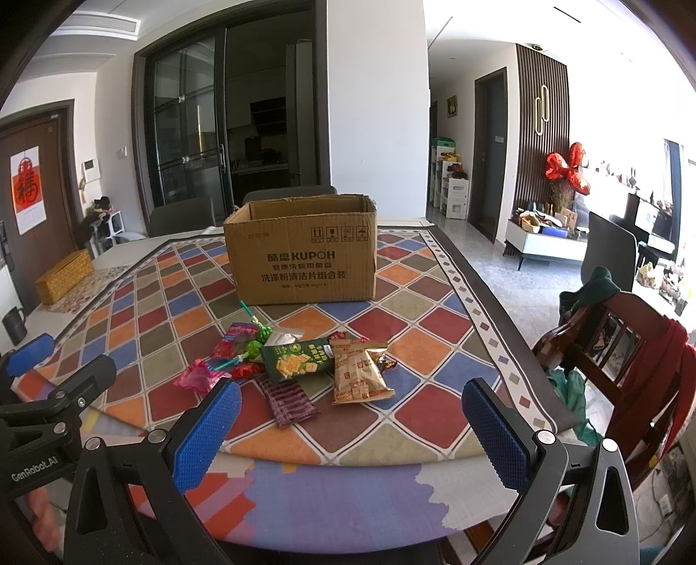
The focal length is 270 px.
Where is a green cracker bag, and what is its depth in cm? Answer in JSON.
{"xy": [296, 359], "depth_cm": 29.6}
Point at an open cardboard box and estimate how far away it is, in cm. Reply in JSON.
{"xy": [302, 254], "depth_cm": 38.9}
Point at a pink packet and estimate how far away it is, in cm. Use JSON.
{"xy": [200, 376], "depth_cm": 26.5}
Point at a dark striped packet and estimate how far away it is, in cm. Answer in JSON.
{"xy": [289, 400], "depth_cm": 26.7}
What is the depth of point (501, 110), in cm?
222.7
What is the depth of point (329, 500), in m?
0.182
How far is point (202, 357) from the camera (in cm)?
33.3
